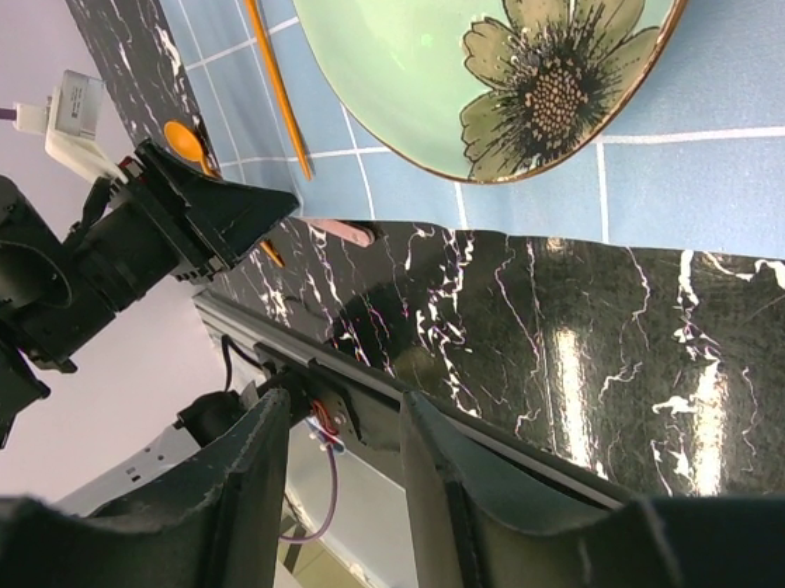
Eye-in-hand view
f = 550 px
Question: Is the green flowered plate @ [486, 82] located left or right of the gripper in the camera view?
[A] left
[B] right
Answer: B

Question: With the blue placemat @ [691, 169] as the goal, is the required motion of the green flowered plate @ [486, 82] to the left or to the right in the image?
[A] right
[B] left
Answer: A

